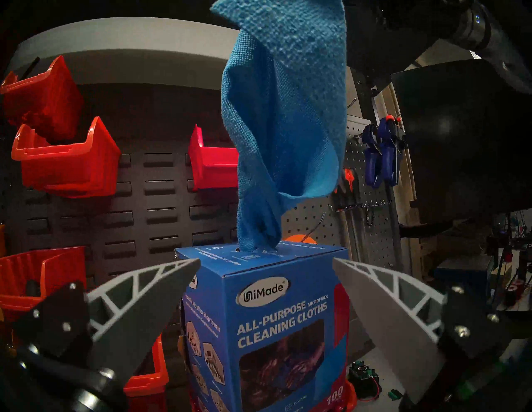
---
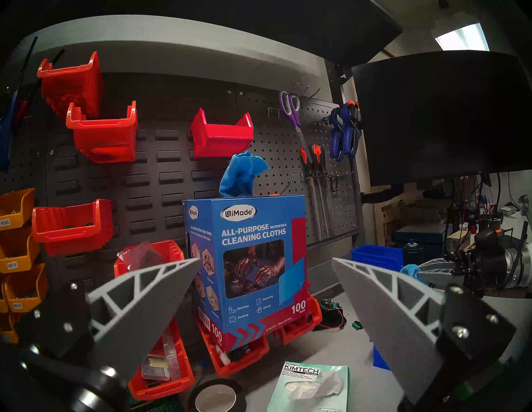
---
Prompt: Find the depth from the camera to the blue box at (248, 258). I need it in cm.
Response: 30.4

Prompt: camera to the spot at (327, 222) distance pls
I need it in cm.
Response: 69.6

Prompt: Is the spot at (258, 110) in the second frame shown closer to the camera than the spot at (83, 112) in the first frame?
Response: no

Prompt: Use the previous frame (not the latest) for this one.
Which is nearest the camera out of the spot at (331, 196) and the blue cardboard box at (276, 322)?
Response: blue cardboard box at (276, 322)

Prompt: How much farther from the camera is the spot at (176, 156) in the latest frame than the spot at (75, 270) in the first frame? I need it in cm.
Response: 22.0

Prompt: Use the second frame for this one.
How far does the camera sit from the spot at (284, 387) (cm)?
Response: 29.1

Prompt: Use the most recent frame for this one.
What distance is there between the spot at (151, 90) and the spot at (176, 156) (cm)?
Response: 17.2

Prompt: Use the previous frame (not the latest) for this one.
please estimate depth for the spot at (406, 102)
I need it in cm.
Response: 40.6

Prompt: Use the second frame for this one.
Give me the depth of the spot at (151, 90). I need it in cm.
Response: 43.1

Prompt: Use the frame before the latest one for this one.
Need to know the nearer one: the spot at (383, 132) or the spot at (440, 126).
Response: spot at (440, 126)

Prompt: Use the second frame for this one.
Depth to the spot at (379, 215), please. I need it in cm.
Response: 101.4

